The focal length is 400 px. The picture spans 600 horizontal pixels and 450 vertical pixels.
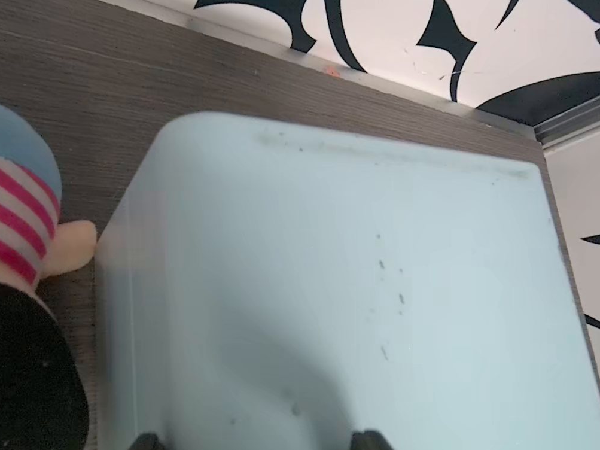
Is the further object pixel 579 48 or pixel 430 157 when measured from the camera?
pixel 579 48

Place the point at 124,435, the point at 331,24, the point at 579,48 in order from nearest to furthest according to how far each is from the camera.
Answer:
the point at 124,435 → the point at 331,24 → the point at 579,48

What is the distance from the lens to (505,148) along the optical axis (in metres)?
0.542

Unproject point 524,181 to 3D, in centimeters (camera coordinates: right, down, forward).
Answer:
(9.1, -1.7, 18.0)

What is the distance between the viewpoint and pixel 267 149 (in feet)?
0.339

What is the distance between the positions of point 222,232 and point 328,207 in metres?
0.032

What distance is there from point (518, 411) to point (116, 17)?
31.3cm

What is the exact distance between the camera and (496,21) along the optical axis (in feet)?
1.405

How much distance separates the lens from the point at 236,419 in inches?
3.17

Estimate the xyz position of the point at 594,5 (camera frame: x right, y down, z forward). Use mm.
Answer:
(279, -199, 431)

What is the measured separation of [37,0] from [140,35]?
0.068m

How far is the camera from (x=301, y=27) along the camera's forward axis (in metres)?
0.384

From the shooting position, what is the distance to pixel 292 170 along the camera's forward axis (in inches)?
4.18

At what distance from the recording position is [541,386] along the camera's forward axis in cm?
15.2

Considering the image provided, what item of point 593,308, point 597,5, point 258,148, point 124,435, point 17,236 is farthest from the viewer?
point 593,308

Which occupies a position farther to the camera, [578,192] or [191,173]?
[578,192]

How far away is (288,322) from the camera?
9.3 centimetres

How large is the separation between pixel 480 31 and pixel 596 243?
1.138 ft

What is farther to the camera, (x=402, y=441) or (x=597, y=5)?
(x=597, y=5)

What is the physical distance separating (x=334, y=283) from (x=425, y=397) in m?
0.041

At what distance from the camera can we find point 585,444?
6.25 inches

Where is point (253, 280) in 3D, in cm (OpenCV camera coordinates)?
(-1.1, 1.2, 9.1)

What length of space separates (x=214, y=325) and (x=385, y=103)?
38.5 centimetres
